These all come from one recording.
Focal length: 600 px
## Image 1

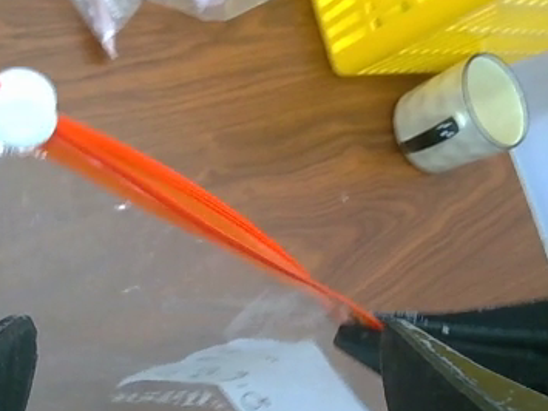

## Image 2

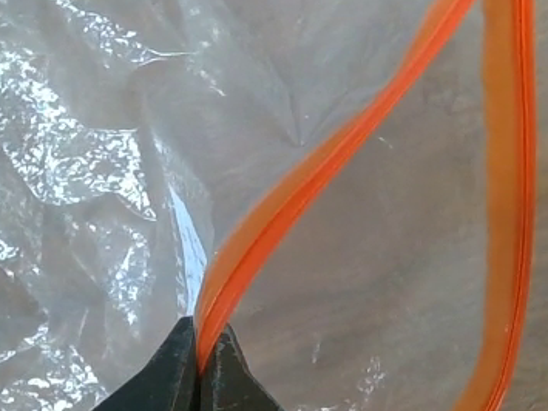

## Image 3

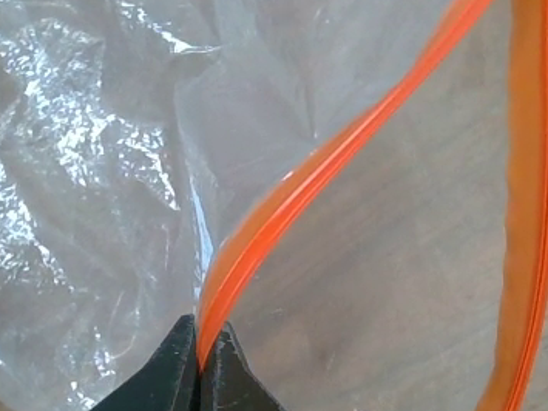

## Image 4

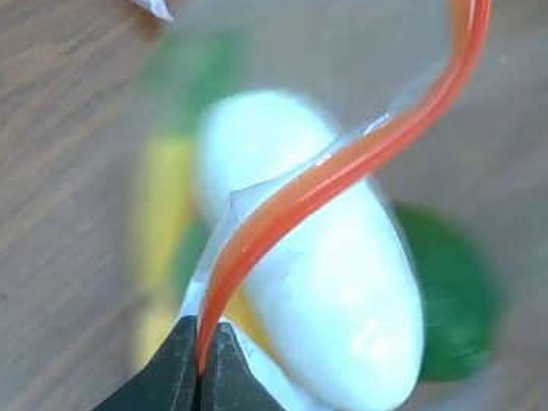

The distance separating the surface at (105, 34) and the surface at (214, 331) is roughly 275 mm.
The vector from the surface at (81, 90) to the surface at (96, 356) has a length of 152 mm.
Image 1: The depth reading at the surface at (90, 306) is 365 mm.
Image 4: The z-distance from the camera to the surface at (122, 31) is 359 mm.
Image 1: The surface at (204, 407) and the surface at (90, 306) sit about 102 mm from each other.
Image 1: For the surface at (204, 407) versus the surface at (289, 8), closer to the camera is the surface at (204, 407).
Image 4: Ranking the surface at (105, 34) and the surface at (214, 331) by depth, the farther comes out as the surface at (105, 34).
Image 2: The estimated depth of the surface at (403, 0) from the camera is 254 mm.
